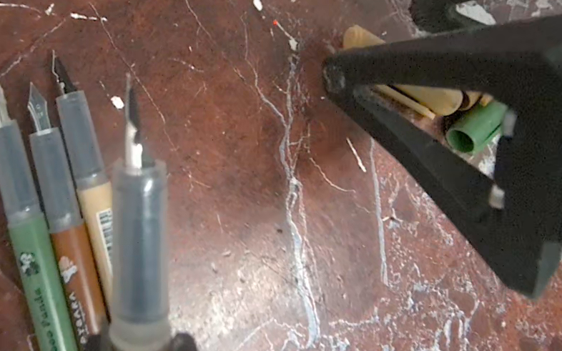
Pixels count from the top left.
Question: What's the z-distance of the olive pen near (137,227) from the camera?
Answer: About 7.9 centimetres

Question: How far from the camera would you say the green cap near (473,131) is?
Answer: About 24.2 centimetres

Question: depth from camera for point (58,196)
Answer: About 14.6 centimetres

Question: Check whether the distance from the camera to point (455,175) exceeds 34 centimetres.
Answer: No

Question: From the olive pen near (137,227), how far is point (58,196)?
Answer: About 8.2 centimetres

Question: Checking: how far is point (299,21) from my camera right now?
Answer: About 21.2 centimetres

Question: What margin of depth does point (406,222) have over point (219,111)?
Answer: About 4.7 centimetres

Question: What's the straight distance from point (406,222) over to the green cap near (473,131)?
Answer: About 4.8 centimetres

